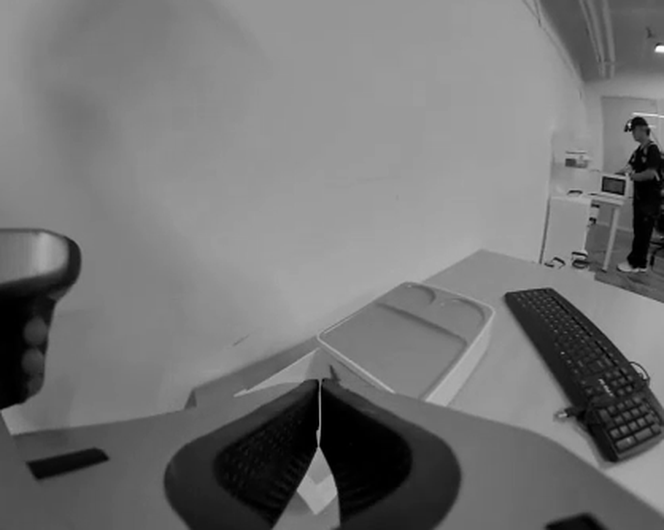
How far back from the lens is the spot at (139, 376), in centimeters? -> Approximately 32.8 cm.
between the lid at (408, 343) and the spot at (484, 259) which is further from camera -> The spot at (484, 259).
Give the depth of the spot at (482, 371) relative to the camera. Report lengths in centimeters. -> Approximately 35.4 cm.
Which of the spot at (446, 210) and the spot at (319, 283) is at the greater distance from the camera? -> The spot at (446, 210).
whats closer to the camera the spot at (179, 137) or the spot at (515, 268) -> The spot at (179, 137).
